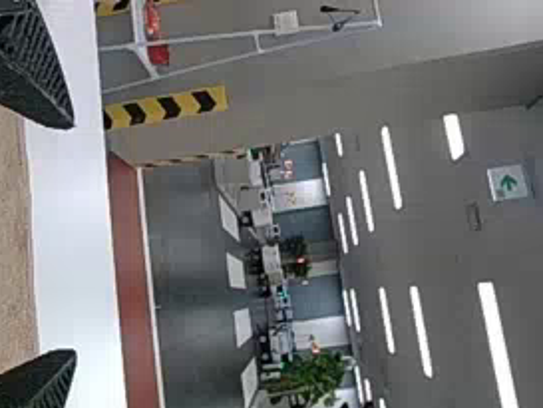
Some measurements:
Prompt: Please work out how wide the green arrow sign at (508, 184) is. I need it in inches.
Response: 9.2 in

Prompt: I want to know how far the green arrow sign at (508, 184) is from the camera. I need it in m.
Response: 2.875 m

